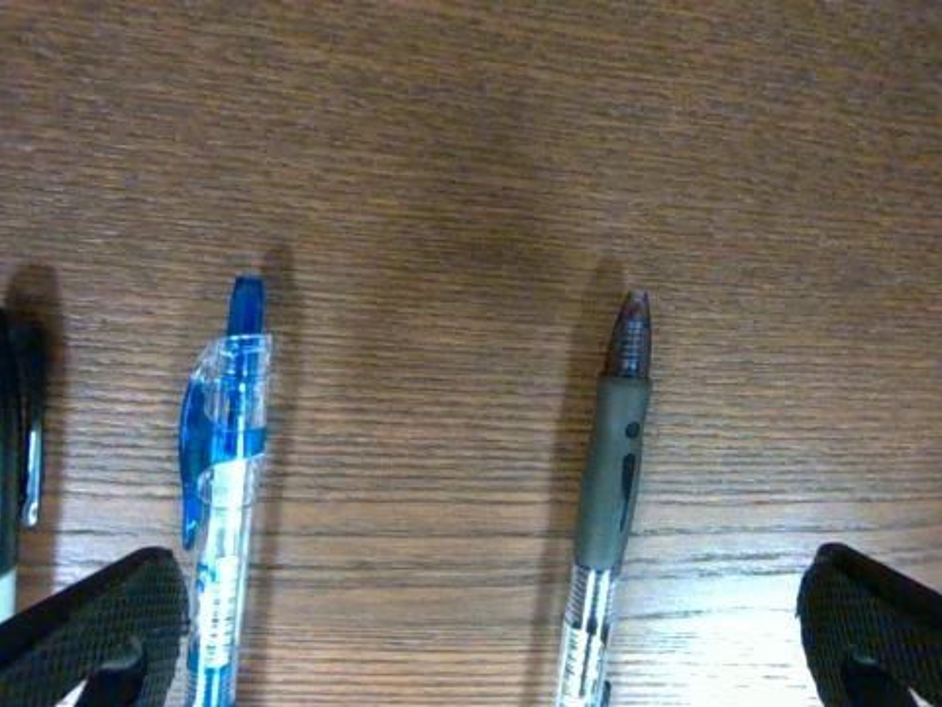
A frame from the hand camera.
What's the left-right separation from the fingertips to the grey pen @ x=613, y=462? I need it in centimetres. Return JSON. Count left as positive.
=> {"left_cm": -2.2}
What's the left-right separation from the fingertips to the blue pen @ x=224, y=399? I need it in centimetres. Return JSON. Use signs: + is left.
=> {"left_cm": 5.0}
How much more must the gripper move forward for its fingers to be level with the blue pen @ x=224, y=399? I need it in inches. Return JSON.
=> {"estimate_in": 1.2}
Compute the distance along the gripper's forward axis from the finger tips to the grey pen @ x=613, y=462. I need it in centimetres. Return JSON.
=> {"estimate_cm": 3.3}
